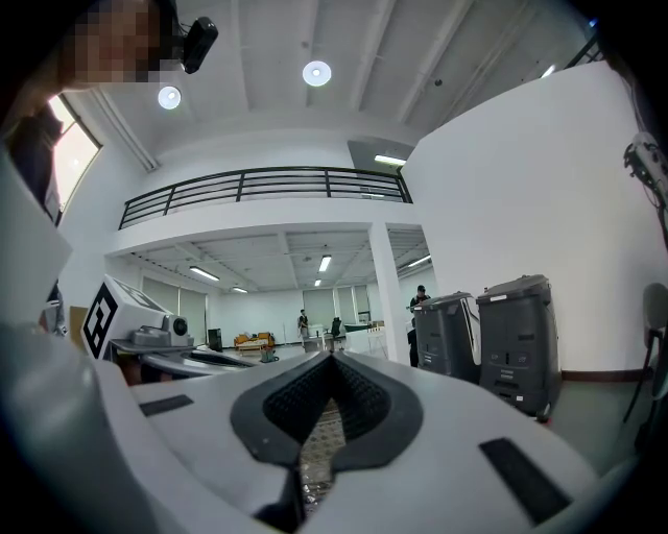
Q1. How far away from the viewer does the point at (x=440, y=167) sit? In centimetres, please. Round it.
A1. About 177 centimetres

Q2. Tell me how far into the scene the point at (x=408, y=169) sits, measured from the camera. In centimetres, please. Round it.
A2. About 247 centimetres

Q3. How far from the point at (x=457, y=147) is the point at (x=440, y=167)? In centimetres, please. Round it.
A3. About 38 centimetres

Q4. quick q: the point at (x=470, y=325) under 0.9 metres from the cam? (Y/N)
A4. N

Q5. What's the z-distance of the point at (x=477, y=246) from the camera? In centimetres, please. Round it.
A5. About 145 centimetres

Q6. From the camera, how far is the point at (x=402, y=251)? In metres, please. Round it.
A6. About 4.22 metres

